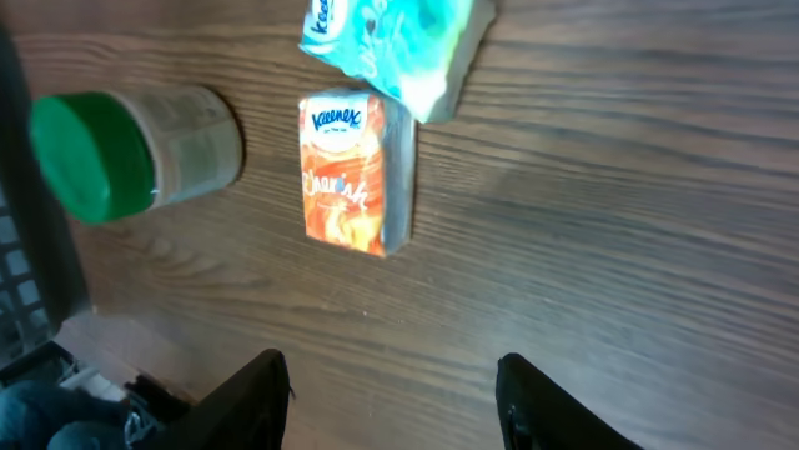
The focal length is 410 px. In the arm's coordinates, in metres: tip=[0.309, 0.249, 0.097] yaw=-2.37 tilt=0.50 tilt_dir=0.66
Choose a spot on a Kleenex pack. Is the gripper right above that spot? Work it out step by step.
Kleenex pack: at (401, 44)
Going straight down, the gripper lands at: (513, 223)
Error right in the image ≈ -0.043 m
Error up in the image ≈ 0.074 m
Image right, in the arm's axes = (cos(yaw), sin(yaw)) = (cos(-2.37), sin(-2.37)) = (-0.717, -0.697)
Image up, in the arm's axes = (-sin(yaw), cos(yaw)) = (0.697, -0.717)
Move = error right × image right + error up × image up = -0.043 × (-0.717, -0.697) + 0.074 × (0.697, -0.717) = (0.082, -0.023) m
Goal = tip + move = (0.309, 0.249) + (0.082, -0.023) = (0.391, 0.226) m
Length of the move = √(0.082² + (-0.023)²) = 0.085 m
Lined up (within 0.02 m)? 0.085 ≥ 0.02, so no
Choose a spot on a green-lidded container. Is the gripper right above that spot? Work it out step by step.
Green-lidded container: at (137, 149)
Going straight down, the gripper lands at: (513, 223)
Error right in the image ≈ -0.172 m
Error up in the image ≈ 0.027 m
Image right, in the arm's axes = (cos(yaw), sin(yaw)) = (cos(-2.37), sin(-2.37)) = (-0.717, -0.697)
Image up, in the arm's axes = (-sin(yaw), cos(yaw)) = (0.697, -0.717)
Move = error right × image right + error up × image up = -0.172 × (-0.717, -0.697) + 0.027 × (0.697, -0.717) = (0.142, 0.101) m
Goal = tip + move = (0.309, 0.249) + (0.142, 0.101) = (0.451, 0.350) m
Length of the move = √(0.142² + 0.101²) = 0.174 m
Lined up (within 0.02 m)? 0.174 ≥ 0.02, so no
